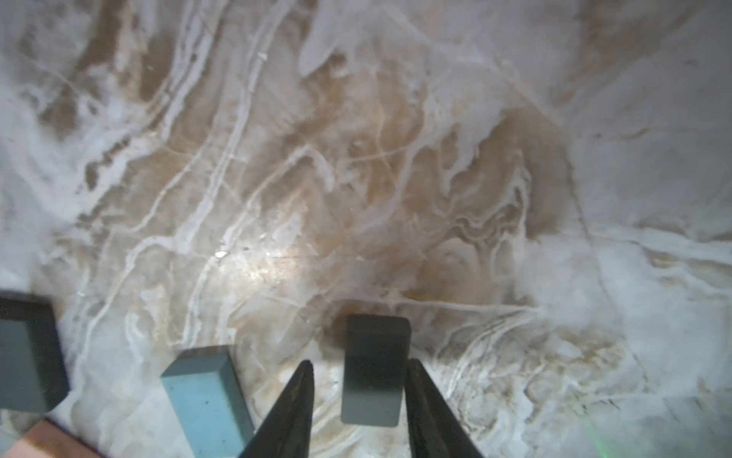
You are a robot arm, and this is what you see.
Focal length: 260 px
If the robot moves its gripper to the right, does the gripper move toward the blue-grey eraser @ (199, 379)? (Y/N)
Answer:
N
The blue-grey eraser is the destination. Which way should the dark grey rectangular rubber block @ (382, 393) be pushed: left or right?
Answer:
Left
